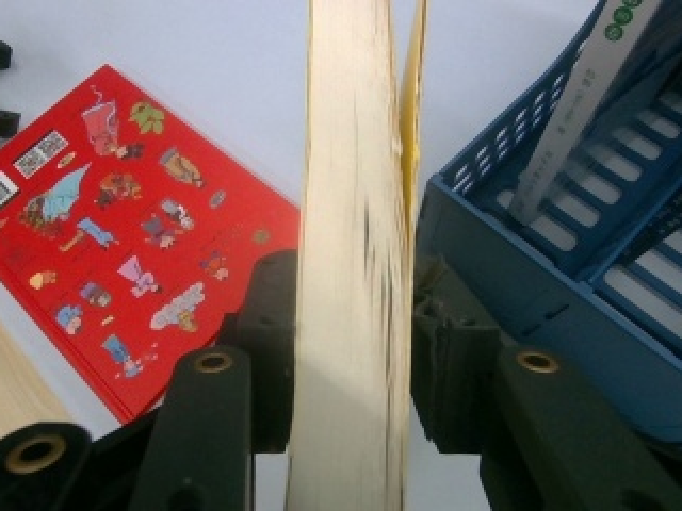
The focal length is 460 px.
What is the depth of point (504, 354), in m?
0.073
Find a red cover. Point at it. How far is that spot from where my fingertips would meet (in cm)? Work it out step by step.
Where the fingertips would meet: at (340, 291), depth ≈ 11.2 cm
Red cover: at (118, 220), depth ≈ 33.1 cm
Forward = object depth - fingertip depth = 33.1 - 11.2 = 21.9 cm
Right of the fingertips ≈ -14.1 cm
Down from the fingertips ≈ -3.5 cm
Distance = √(forward² + right² + down²) = √(21.9² + (-14.1)² + (-3.5)²) = 26.3 cm
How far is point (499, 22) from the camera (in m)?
0.377
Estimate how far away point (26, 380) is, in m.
0.323
